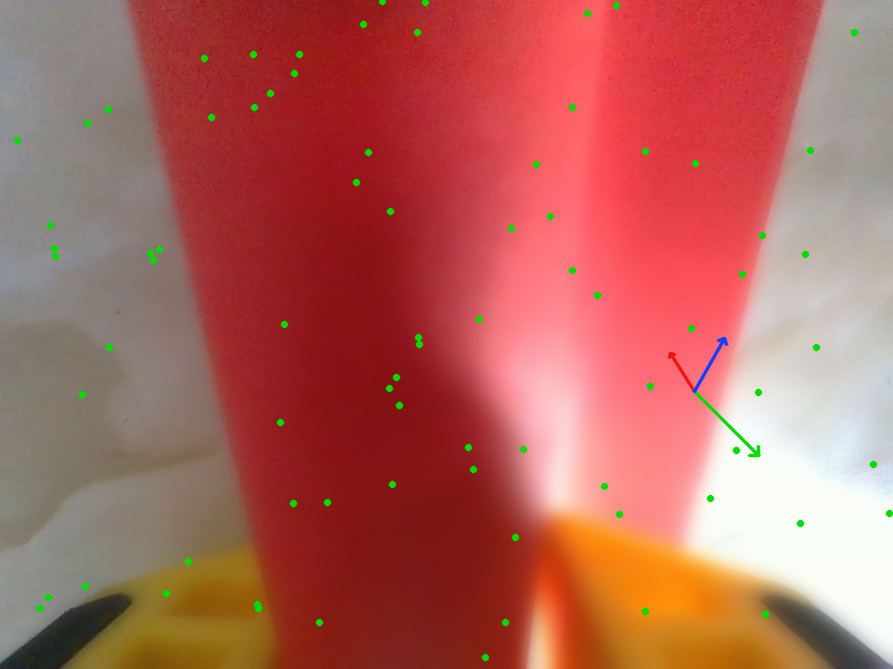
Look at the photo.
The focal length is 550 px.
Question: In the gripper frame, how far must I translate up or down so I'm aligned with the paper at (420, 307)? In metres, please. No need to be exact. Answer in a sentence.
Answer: Shift 0.05 metres up to line up.

